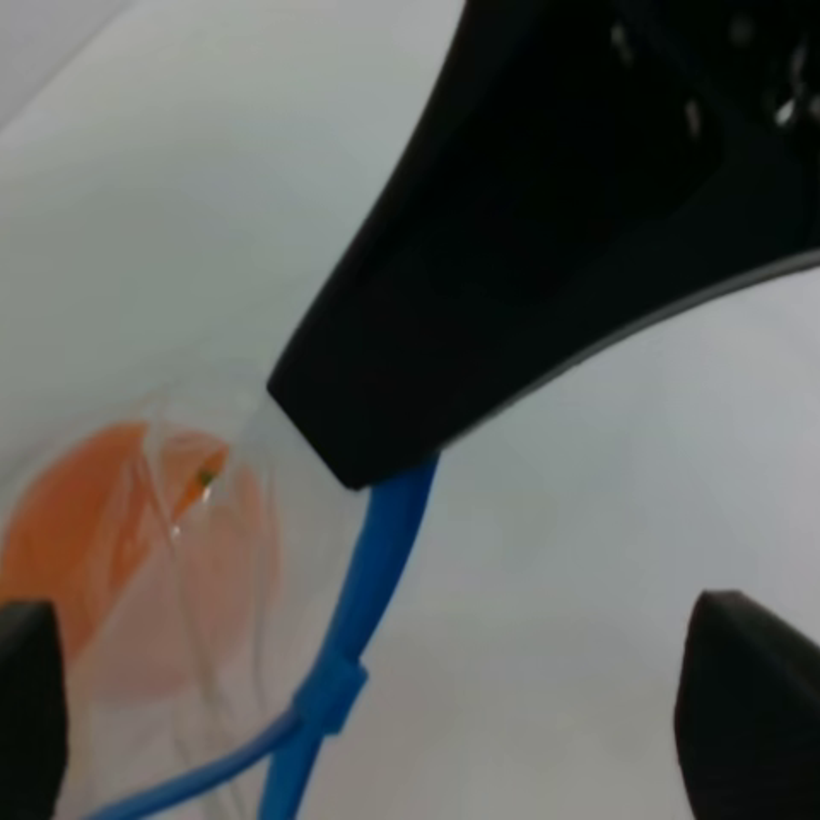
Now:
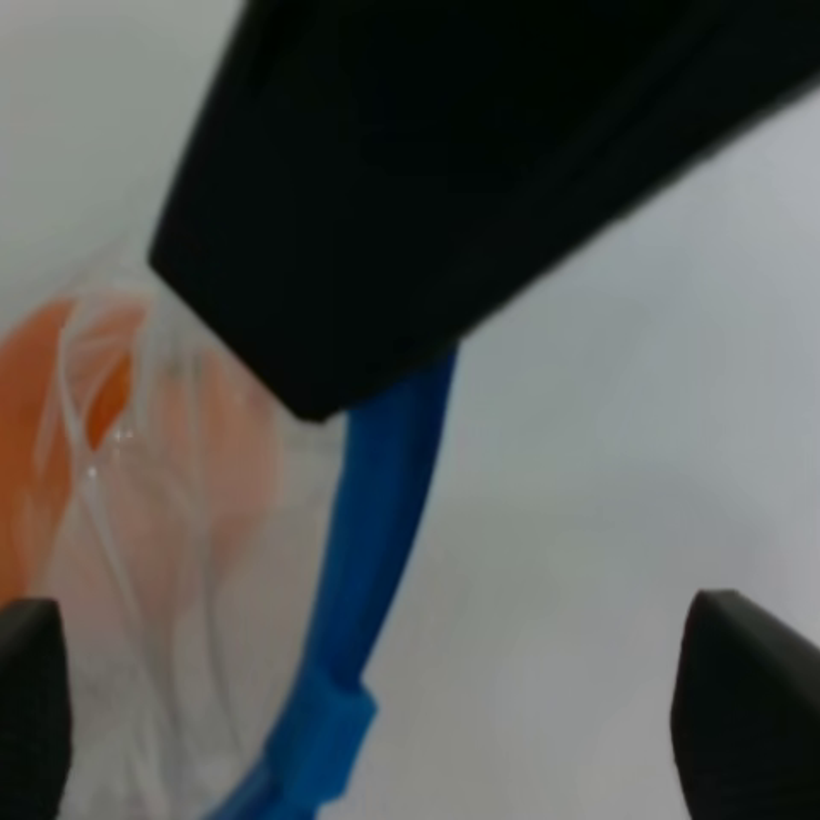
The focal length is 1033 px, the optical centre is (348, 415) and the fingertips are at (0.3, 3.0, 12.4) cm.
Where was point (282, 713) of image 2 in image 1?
[307, 677]
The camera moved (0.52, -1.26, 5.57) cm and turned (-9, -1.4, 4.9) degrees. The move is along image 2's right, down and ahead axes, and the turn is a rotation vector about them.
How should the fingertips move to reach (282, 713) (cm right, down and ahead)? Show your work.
In image 1: (307, 677)
Lens distortion: small
With the camera's turn undone = (307, 677) rotated by (9, 1.4, -4.9) degrees = (348, 511)
Parallax in y = 511 − 713 = -202 px
Pixels from centre = 511 − 415 = 96 px
Depth = (focal length × move down − pixels from centre × move ahead) / parallax = (1033 × (-1.26) − 96 × 5.57) / (-202) = (-1301.58 − 534.72) / (-202) = -1836.3 / (-202) = 9.1 cm
Right of the camera = (x − centre x) × depth / focal length = (282 − 348) × 9.1 / 1033 = -0.6 cm
Down from the camera = (y − centre y) × depth / focal length = (713 − 415) × 9.1 / 1033 = 2.6 cm
From the fingertips = (right, down, depth) − fingertips = (-0.6, 2.6, 9.1) − (0.3, 3.0, 12.4) = (-0.9, -0.4, -3.3) cm
Would closing now pinch that exact spot? maybe
